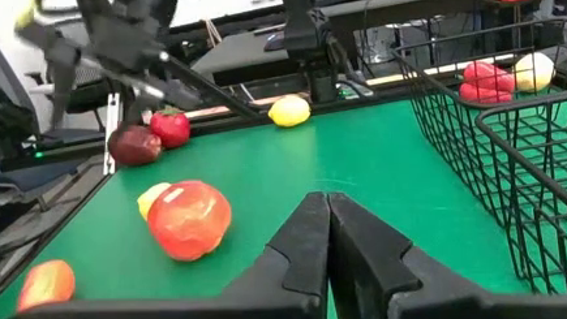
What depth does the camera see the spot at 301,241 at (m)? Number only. 0.077
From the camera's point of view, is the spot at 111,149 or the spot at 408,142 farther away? spot at 111,149
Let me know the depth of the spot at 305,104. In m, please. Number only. 0.730
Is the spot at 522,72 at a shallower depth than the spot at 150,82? No
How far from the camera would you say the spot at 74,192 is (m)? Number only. 0.656
